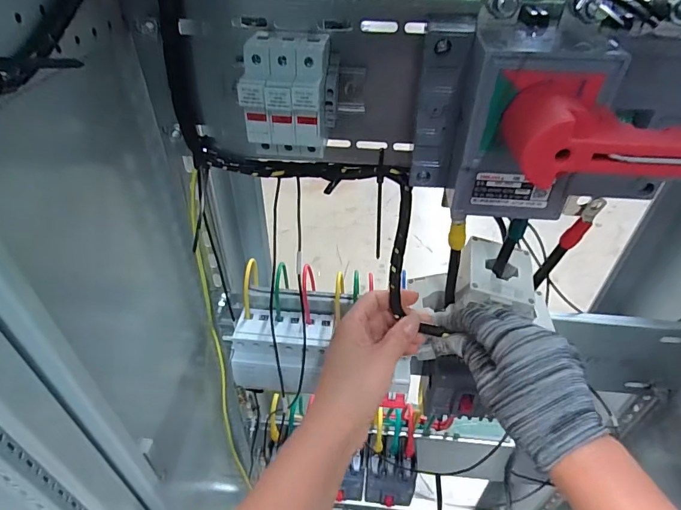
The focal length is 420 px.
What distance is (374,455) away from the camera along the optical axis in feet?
2.113

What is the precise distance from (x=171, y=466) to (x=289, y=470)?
225 mm

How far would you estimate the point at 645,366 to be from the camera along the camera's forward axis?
531 mm

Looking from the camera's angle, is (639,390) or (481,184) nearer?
(481,184)

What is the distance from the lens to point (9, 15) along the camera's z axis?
217mm

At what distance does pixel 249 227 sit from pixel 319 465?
405 millimetres

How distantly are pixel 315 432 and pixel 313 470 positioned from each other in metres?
0.026

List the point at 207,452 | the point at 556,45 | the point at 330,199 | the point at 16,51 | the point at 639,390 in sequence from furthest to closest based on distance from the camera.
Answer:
1. the point at 330,199
2. the point at 207,452
3. the point at 639,390
4. the point at 556,45
5. the point at 16,51

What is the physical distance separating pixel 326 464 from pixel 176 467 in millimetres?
264

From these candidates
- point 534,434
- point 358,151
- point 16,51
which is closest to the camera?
point 16,51

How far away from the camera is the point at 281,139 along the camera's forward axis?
0.999ft

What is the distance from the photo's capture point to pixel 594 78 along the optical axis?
0.755 feet

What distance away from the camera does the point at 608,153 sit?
210 millimetres

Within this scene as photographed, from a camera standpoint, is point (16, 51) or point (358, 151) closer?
point (16, 51)

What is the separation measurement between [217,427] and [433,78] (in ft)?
1.873

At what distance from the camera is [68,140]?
13.15 inches

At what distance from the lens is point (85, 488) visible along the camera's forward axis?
1.052 ft

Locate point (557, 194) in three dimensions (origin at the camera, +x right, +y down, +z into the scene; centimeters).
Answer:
(14.5, -4.1, 28.3)

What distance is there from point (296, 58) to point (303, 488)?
0.959ft

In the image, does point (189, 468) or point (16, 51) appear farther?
point (189, 468)

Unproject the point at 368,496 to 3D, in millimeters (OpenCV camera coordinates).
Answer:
(44, 383, 670)

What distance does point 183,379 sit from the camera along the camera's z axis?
0.490 metres

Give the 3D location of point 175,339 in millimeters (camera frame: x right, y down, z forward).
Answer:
(-190, 98, 490)
